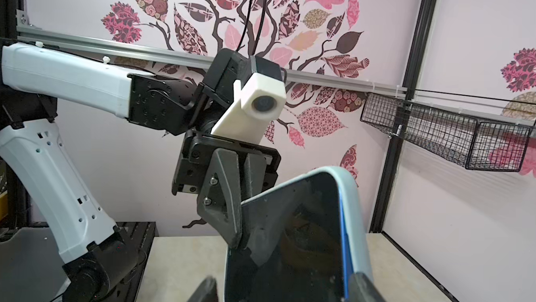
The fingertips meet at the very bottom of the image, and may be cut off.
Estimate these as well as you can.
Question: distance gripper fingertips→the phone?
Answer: About 4 cm

